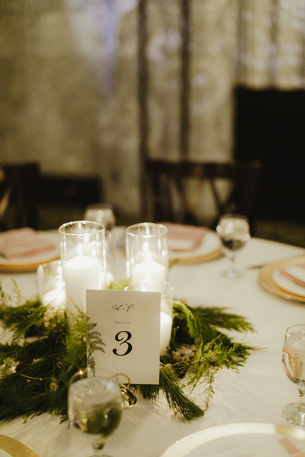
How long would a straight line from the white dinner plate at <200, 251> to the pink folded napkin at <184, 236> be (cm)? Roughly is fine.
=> Approx. 8cm
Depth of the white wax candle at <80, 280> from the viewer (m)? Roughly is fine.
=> Approx. 1.18m
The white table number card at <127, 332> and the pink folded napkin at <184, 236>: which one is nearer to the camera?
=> The white table number card
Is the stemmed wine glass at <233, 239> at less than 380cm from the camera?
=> Yes
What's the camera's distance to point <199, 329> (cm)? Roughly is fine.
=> Approx. 125cm
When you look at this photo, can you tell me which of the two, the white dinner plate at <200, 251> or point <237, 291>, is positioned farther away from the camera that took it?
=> The white dinner plate at <200, 251>
